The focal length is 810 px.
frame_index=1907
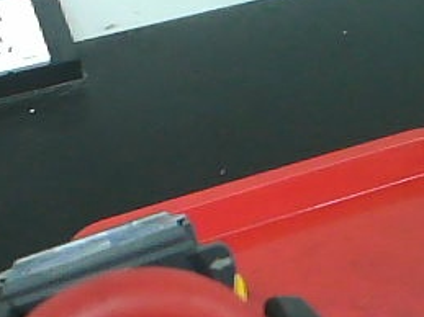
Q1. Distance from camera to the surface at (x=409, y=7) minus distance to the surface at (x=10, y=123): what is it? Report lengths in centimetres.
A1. 16.6 centimeters

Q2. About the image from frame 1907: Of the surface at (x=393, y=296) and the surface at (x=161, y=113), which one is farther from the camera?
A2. The surface at (x=161, y=113)

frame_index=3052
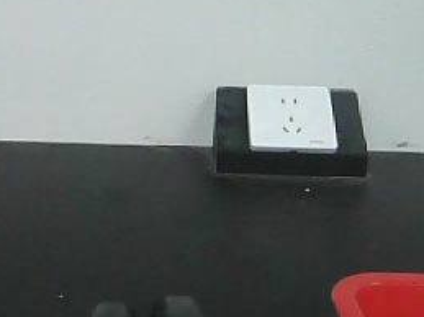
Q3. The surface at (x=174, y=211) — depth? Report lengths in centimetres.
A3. 70.2 centimeters

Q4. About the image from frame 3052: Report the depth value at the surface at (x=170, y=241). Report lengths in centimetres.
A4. 64.4 centimeters

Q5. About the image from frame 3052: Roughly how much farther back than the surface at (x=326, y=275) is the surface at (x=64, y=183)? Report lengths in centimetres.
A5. 15.9 centimeters

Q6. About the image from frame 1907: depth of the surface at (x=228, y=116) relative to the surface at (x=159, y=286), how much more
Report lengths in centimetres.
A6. 65.6 centimeters

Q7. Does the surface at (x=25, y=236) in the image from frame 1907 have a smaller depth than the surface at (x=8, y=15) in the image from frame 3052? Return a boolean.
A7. True

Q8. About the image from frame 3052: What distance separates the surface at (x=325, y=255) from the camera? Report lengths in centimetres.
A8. 63.0 centimeters

